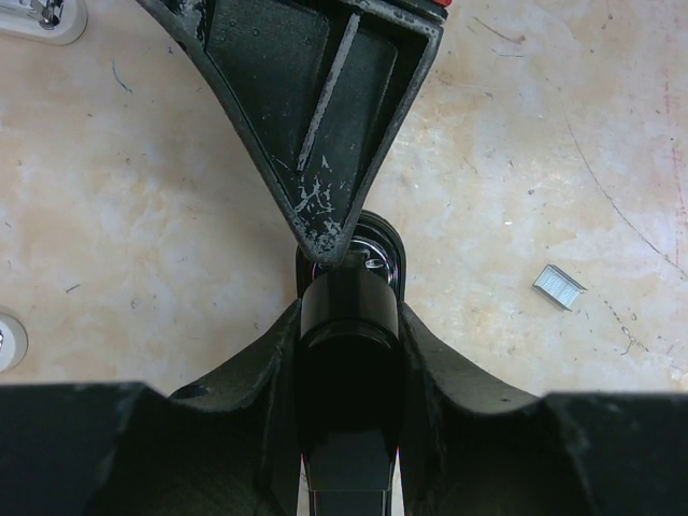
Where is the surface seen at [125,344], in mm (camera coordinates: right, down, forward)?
(-108, 41, 201)

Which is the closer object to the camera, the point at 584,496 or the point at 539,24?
the point at 584,496

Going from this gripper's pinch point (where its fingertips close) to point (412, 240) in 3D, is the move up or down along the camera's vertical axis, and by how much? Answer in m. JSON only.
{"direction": "up", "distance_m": 0.028}

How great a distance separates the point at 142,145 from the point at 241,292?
0.09m

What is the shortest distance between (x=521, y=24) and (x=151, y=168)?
190 millimetres

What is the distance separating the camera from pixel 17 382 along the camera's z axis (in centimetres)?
20.1

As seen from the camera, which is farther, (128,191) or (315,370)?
(128,191)

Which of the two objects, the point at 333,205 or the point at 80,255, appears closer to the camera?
the point at 333,205

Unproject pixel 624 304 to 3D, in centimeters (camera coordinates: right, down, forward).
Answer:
(13.3, 2.2, 20.1)

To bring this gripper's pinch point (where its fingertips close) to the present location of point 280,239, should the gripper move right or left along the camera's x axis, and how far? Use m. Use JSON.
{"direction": "left", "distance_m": 0.034}

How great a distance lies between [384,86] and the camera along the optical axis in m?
0.12

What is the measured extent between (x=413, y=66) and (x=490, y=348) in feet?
0.46

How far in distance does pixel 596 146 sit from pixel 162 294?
219mm

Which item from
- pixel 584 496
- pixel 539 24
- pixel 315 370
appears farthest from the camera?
pixel 539 24

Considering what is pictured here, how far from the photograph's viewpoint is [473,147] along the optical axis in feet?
0.65

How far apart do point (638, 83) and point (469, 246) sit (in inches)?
4.44

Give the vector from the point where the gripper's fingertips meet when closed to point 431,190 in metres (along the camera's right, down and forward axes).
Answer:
(0.038, -0.051, 0.051)

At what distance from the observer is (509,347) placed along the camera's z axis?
20.1 centimetres

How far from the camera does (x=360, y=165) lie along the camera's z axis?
128 millimetres

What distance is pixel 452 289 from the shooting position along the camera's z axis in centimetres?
20.1

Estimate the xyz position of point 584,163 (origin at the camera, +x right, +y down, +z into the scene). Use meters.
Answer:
(0.113, -0.045, 0.200)

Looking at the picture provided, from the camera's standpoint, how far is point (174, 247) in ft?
0.66

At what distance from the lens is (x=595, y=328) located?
20.1 cm

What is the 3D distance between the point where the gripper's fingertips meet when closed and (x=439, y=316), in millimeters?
67

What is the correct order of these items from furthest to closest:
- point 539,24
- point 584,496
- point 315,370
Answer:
point 539,24, point 315,370, point 584,496

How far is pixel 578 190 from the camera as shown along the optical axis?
20.0 cm

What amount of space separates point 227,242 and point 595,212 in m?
0.18
